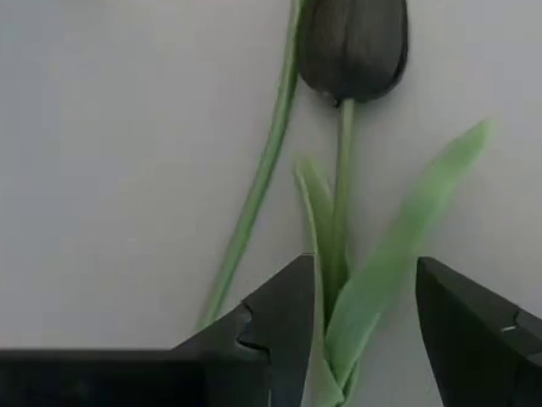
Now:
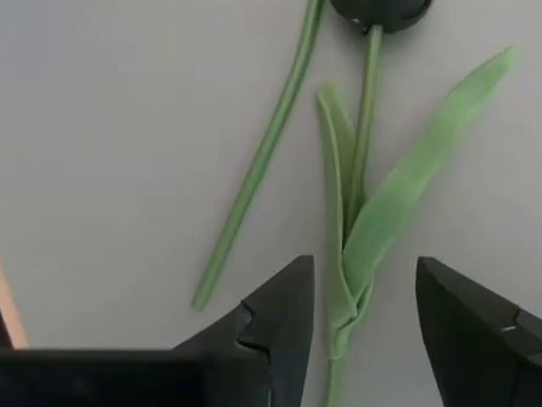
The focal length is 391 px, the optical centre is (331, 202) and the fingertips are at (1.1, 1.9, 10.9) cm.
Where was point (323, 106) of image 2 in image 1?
[301, 183]
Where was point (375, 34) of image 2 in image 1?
[347, 106]
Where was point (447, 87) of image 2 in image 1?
[427, 155]
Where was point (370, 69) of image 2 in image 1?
[345, 141]
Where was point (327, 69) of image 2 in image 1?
[301, 139]
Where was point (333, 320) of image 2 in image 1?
out of view
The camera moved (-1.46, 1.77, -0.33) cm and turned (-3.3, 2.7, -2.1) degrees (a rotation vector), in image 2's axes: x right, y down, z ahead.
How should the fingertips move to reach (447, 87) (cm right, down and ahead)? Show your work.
Same point in image 1: (427, 155)
Lens distortion: small
Corrected for the turn = (427, 155) rotated by (3.3, -2.7, 2.1) degrees = (410, 136)
Shift in y = 136 - 87 = 49 px
Pixels from centre = 136 - 202 = -66 px
Depth = (focal length * move down - pixels from centre * move ahead) / shift = (391 * 1.77 - (-66) * (-0.33)) / 49 = (692.07 - 21.78) / 49 = 670.29 / 49 = 13.7 cm
Right of the camera = (x - centre x) * depth / focal length = (447 - 331) * 13.7 / 391 = 4.1 cm
Down from the camera = (y - centre y) * depth / focal length = (87 - 202) * 13.7 / 391 = -4.0 cm
Offset = (right, down, depth) - fingertips = (4.1, -4.0, 13.7) - (1.1, 1.9, 10.9) = (3.0, -5.9, 2.8) cm
Would the fingertips close on that exact spot? no
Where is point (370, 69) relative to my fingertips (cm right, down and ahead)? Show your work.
Same point in image 1: (345, 141)
Lens distortion: small
Corrected for the turn = (345, 141) rotated by (3.3, -2.7, 2.1) degrees = (329, 118)
Shift in y = 118 - 69 = 49 px
Pixels from centre = 118 - 202 = -84 px
Depth = (focal length * move down - pixels from centre * move ahead) / shift = (391 * 1.77 - (-84) * (-0.33)) / 49 = (692.07 - 27.72) / 49 = 664.35 / 49 = 13.6 cm
Right of the camera = (x - centre x) * depth / focal length = (370 - 331) * 13.6 / 391 = 1.4 cm
Down from the camera = (y - centre y) * depth / focal length = (69 - 202) * 13.6 / 391 = -4.6 cm
Offset = (right, down, depth) - fingertips = (1.4, -4.6, 13.6) - (1.1, 1.9, 10.9) = (0.3, -6.5, 2.7) cm
Would the fingertips close on that exact spot? no
